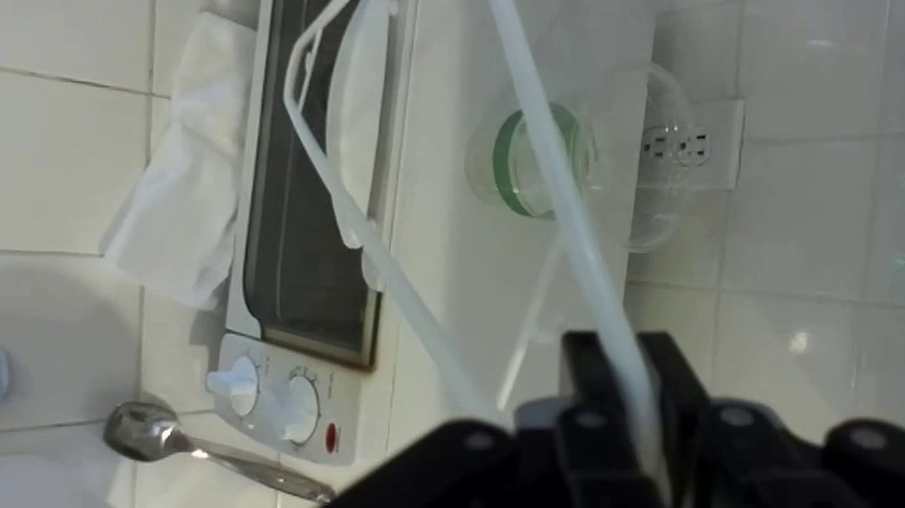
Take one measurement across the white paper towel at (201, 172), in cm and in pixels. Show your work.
True size ~ 18.6 cm
Edge pixels: (152, 290), (254, 47)
Size in the image = sqrt((254 - 152)**2 + (290 - 47)**2) = 264 px
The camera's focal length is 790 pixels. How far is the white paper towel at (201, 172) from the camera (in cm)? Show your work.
Distance from the camera = focal length * true size / size in the image = 790 * 18.6 / 264 = 55.7 cm
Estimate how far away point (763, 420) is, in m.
0.128
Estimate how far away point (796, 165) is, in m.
0.574
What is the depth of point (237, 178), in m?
0.564
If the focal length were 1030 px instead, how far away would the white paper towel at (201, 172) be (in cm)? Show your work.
Distance from the camera = focal length * true size / size in the image = 1030 * 18.6 / 264 = 72.6 cm
